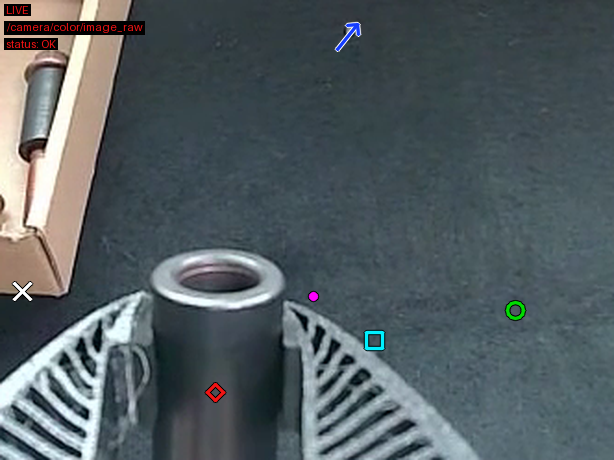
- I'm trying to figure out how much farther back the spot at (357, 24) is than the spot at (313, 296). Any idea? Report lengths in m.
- 0.071 m.
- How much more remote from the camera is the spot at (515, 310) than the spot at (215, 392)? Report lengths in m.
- 0.161 m.
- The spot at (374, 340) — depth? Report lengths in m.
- 0.275 m.
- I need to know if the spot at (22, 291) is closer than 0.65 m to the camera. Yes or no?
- Yes.
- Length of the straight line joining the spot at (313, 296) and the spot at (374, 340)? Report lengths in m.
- 0.025 m.
